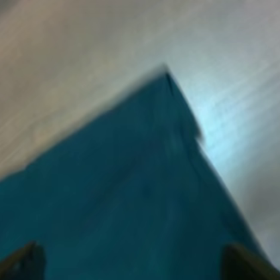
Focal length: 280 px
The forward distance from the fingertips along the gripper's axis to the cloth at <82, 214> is 18 cm.
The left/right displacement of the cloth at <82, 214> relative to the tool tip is 6 cm left.
